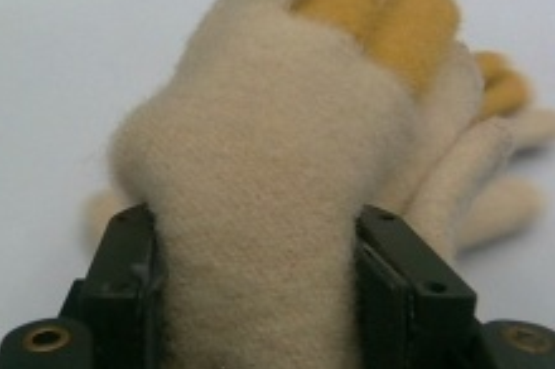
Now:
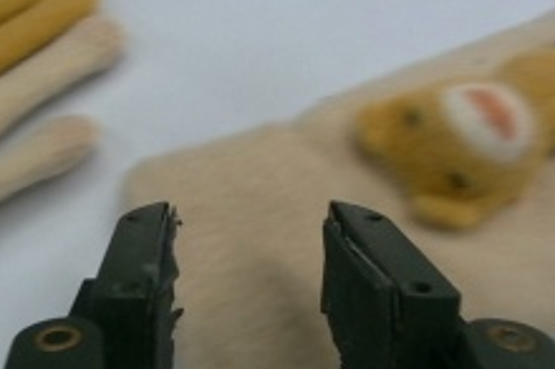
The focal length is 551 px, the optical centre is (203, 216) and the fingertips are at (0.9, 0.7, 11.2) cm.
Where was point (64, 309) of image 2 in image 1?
[53, 311]
